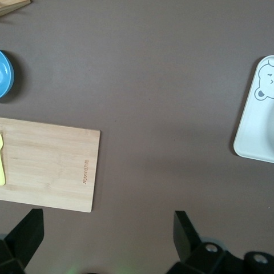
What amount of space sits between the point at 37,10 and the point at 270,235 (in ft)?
2.924

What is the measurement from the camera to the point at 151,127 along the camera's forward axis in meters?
0.598

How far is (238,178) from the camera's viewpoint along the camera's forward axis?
635 millimetres

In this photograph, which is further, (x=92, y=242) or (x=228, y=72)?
(x=92, y=242)

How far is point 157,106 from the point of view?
1.931 ft

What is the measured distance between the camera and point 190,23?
0.555 meters

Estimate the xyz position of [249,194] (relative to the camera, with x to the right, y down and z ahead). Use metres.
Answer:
(0.318, 0.163, 0.645)

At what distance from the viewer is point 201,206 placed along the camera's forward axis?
0.646 metres

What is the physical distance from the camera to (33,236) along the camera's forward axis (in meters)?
0.129

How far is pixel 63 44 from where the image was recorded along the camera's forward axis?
1.800 ft

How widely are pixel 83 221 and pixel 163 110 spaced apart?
0.391m

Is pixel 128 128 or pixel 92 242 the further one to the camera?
pixel 92 242

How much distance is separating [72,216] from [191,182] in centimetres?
35.8

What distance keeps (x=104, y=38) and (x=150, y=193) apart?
434 mm

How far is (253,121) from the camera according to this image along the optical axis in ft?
1.981

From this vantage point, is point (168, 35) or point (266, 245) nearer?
point (168, 35)

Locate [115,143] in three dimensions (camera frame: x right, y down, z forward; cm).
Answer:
(-6.1, 1.8, 60.1)

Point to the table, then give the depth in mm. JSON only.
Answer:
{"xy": [155, 143], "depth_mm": 606}
